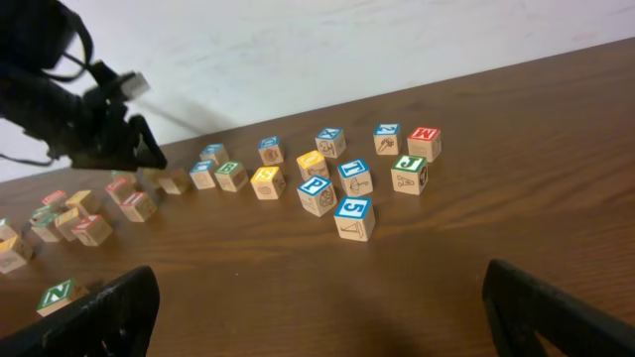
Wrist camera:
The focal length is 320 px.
Prompt: To move the view from the red-rimmed cube seen at (x=93, y=229) over to the block seen at (x=353, y=213), should the frame pan left or right?
Response: Right.

Prompt: Which of the block seen at (x=353, y=213) or the red-rimmed cube seen at (x=93, y=229) does not have the other one to its right, from the camera's view?
Response: The block.

